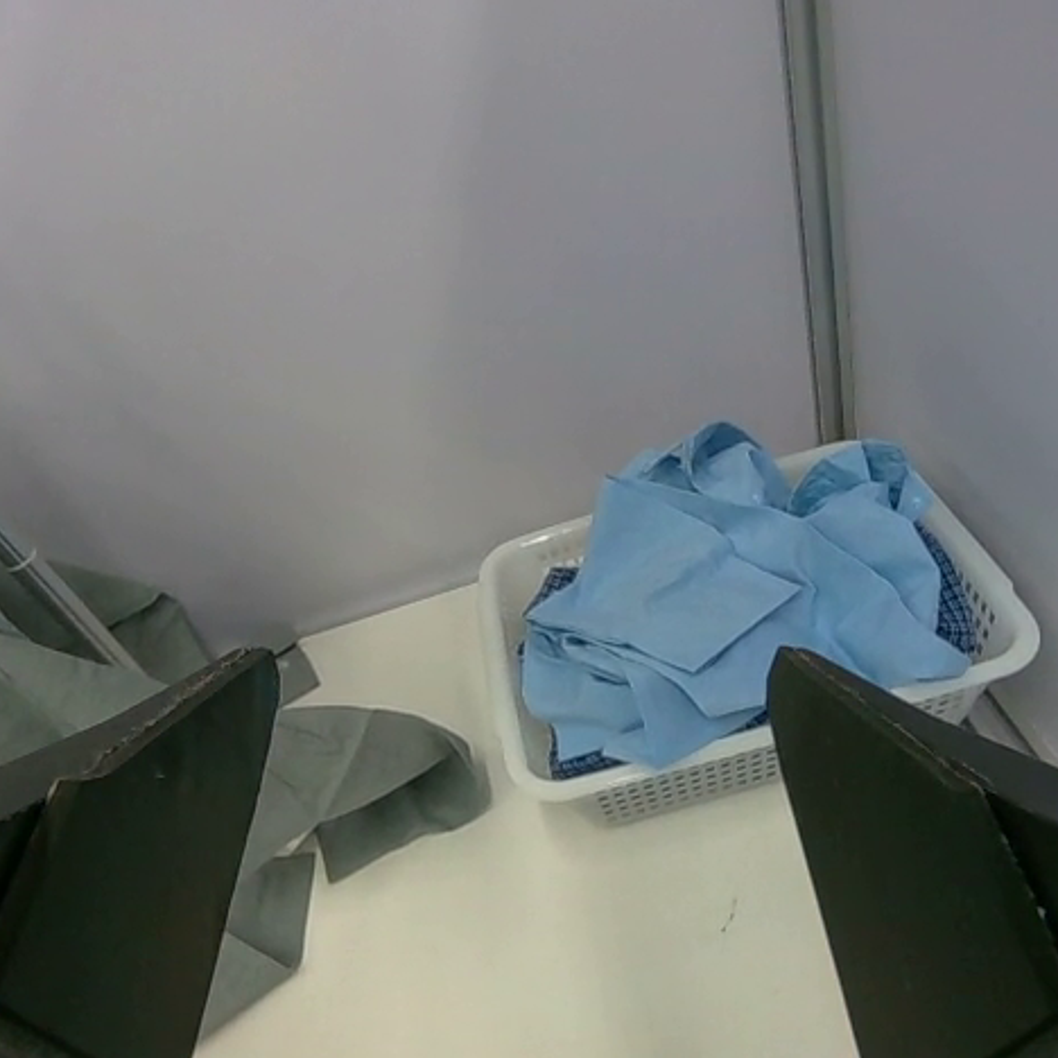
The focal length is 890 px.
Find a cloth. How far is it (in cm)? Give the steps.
Position in the image: (715, 566)
Edges: (526, 645), (911, 526)
Size in the image = sqrt((911 - 526)^2 + (645 - 526)^2) = 403 px
Physical size ≈ 27.1 cm
Depth = focal length * physical size / size in the image = 890 * 27.1 / 403 = 59.8 cm
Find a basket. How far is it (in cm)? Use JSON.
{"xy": [625, 792], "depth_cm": 58.1}
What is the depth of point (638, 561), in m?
0.63
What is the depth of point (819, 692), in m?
0.13
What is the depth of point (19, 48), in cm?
57.5
